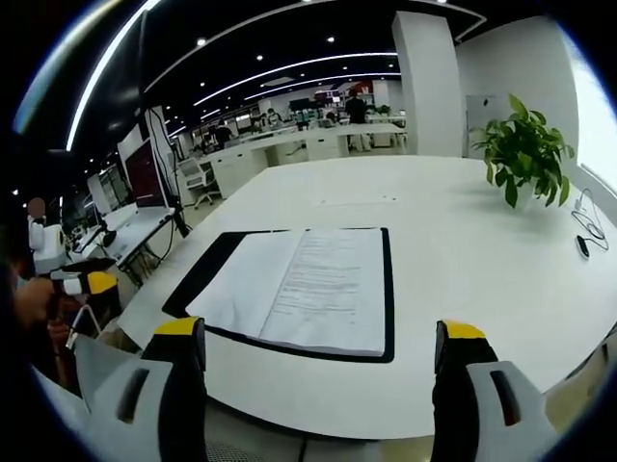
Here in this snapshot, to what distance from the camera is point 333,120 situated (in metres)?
3.842

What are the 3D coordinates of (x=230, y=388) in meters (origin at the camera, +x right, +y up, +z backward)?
(-0.125, -0.222, -0.215)

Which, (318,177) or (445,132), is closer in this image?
(318,177)

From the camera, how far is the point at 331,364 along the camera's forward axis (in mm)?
238

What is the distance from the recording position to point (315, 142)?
2.297 metres

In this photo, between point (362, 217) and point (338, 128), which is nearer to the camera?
point (362, 217)

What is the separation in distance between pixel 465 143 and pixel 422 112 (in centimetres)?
123.4

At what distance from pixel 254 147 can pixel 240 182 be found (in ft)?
1.754

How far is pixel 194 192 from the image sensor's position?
2973mm

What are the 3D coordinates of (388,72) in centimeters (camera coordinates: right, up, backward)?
(233.0, 528.2, -468.1)

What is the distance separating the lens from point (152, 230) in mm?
457

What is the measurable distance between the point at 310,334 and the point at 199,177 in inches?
130.18

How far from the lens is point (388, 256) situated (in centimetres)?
39.1

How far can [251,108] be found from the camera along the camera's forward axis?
5.166 metres

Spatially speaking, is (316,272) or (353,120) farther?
(353,120)

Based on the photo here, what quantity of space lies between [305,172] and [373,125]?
2447 mm

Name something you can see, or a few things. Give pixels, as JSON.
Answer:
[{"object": "plant", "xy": [526, 148]}]

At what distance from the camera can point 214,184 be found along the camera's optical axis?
9.928 ft
